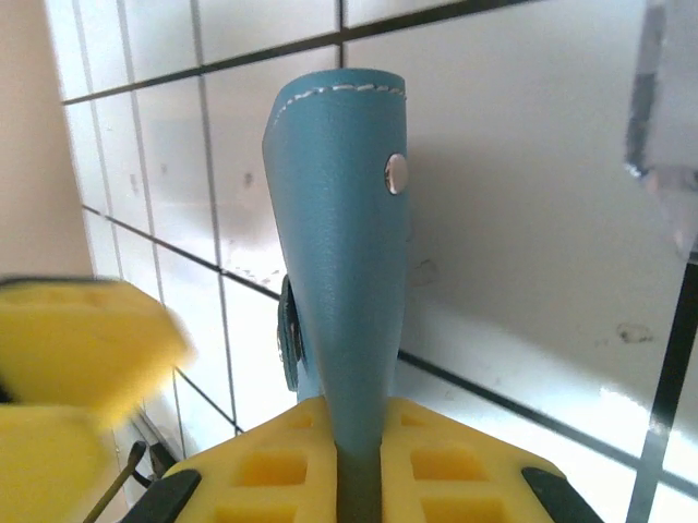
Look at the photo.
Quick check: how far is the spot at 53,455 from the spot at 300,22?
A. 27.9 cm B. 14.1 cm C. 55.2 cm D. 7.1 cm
B.
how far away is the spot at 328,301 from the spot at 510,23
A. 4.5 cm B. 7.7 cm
B.
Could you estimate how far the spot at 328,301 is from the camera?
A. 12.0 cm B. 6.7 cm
B.
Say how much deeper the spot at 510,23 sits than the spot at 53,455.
2.4 cm.
